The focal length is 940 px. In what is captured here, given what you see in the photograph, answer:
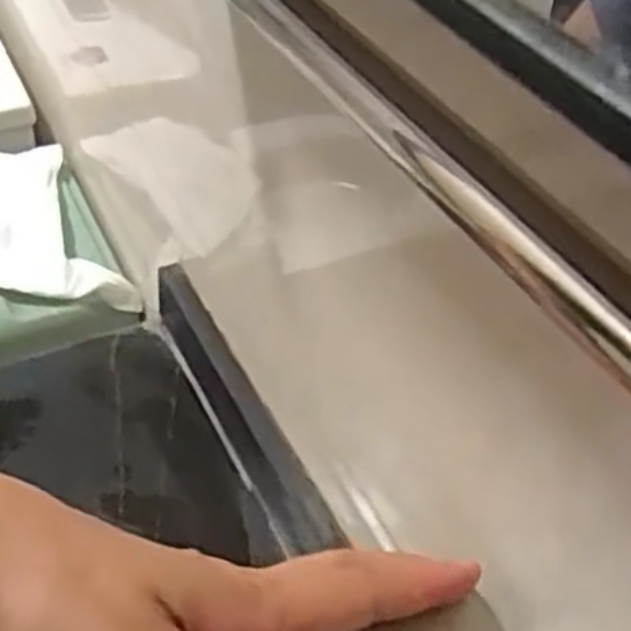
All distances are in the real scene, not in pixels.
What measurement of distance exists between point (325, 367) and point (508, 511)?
0.148 meters

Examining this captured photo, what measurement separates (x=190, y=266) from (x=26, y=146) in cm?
35.4

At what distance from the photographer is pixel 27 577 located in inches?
10.84

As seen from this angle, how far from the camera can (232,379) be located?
0.585 metres

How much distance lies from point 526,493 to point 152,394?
12.69 inches

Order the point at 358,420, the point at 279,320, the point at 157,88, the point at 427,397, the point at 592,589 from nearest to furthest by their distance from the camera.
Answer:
the point at 592,589
the point at 427,397
the point at 358,420
the point at 279,320
the point at 157,88

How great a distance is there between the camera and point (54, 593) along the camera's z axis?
0.272m

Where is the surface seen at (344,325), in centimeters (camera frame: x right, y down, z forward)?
(1.5, 0.5, 48.0)

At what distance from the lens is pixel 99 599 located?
0.273 metres

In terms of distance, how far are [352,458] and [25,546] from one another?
21.9 centimetres

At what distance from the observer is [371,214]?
1.472 ft

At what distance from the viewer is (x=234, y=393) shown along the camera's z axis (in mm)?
582

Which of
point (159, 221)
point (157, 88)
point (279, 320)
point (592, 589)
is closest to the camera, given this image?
point (592, 589)

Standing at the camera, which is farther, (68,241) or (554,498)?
(68,241)

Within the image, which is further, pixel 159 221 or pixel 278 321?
pixel 159 221

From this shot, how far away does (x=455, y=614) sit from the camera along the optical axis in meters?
0.328

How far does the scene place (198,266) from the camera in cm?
65.6

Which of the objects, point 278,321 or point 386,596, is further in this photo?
point 278,321

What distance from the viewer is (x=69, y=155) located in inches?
35.68

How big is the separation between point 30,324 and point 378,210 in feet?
1.359

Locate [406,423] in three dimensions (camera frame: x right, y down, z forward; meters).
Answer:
(0.041, 0.047, 0.427)

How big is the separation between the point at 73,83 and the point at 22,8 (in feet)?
0.815

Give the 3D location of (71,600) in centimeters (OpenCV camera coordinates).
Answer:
(-6.9, 8.0, 27.1)
